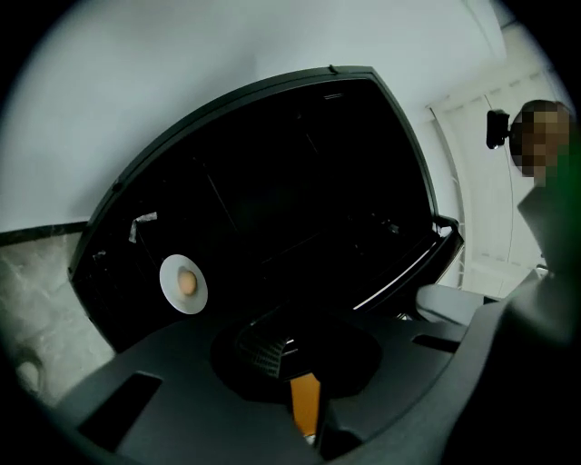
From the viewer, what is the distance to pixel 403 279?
173 mm

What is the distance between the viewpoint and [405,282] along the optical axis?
0.17 metres

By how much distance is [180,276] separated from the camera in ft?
0.94

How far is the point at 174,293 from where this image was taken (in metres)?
0.25
